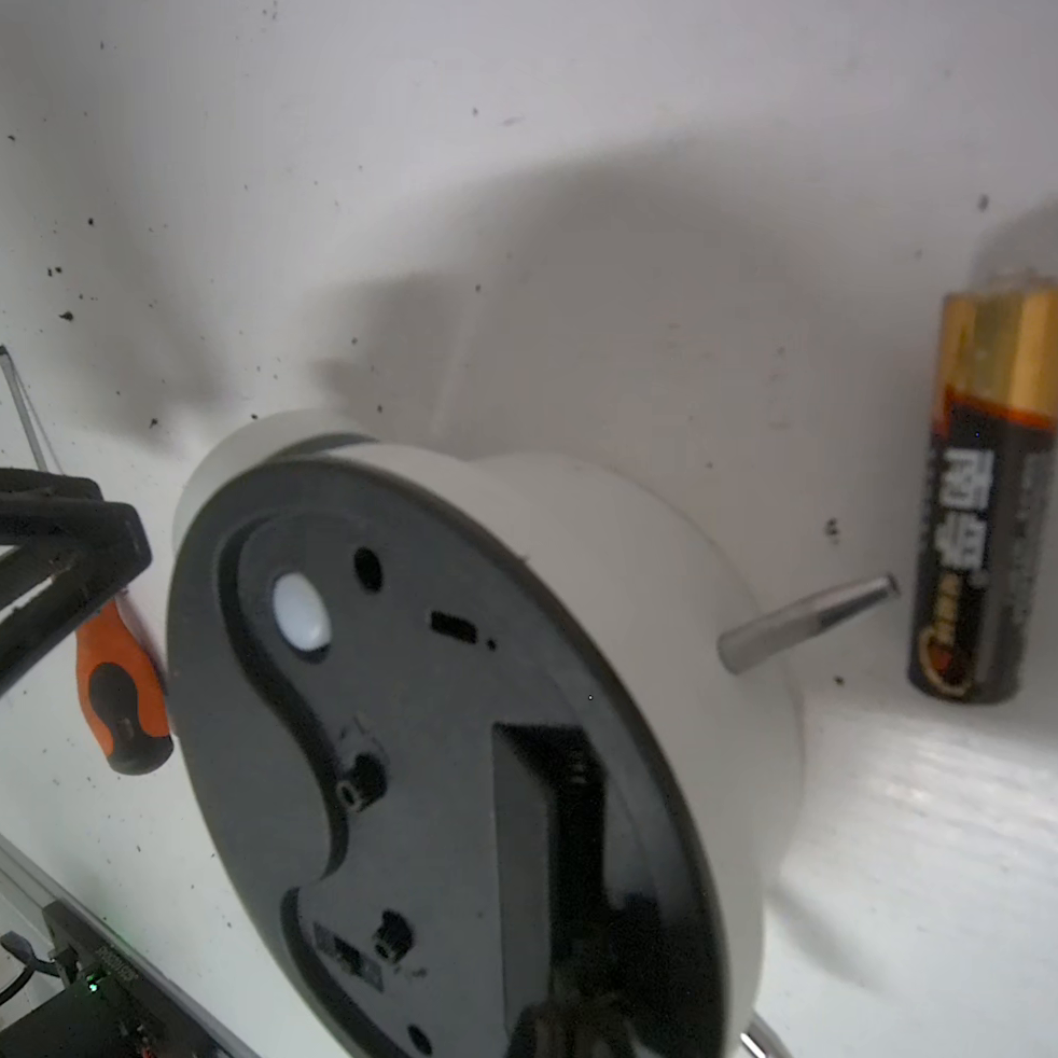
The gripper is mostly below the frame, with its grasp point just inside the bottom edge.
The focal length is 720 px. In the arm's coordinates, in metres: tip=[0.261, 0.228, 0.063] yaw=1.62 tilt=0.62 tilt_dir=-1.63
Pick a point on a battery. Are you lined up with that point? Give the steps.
Battery: at (993, 495)
Where the gripper would land if lowered straight down: (736, 807)
Gap right in the picture: about 0.031 m
Gap up in the picture: about 0.064 m
Picture right, in the arm's axes = (cos(yaw), sin(yaw)) = (cos(1.62), sin(1.62)) = (-0.049, 0.999)
Picture up, in the arm's axes = (-sin(yaw), cos(yaw)) = (-0.999, -0.049)
Move = gap right * picture right + gap up * picture up = 0.031 * (-0.049, 0.999) + 0.064 * (-0.999, -0.049) = (-0.065, 0.028) m
Goal = tip + move = (0.261, 0.228) + (-0.065, 0.028) = (0.196, 0.256) m
Distance to move = sqrt((-0.065)^2 + 0.028^2) = 0.071 m
Lined up (within 0.02 m)? 0.071 >= 0.02, so no
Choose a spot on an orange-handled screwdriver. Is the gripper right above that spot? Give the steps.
Orange-handled screwdriver: at (117, 694)
Where the gripper would land if lowered straight down: (736, 807)
Gap right in the picture: about -0.226 m
Gap up in the picture: about -0.039 m (measured parallel to the ground, though from here the point appears above the landing spot)
Picture right, in the arm's axes = (cos(yaw), sin(yaw)) = (cos(1.62), sin(1.62)) = (-0.049, 0.999)
Picture up, in the arm's axes = (-sin(yaw), cos(yaw)) = (-0.999, -0.049)
Move = gap right * picture right + gap up * picture up = -0.226 * (-0.049, 0.999) + (-0.039) * (-0.999, -0.049) = (0.050, -0.224) m
Goal = tip + move = (0.261, 0.228) + (0.050, -0.224) = (0.311, 0.004) m
Distance to move = sqrt(0.050^2 + (-0.224)^2) = 0.230 m
Lined up (within 0.02 m)? 0.230 >= 0.02, so no
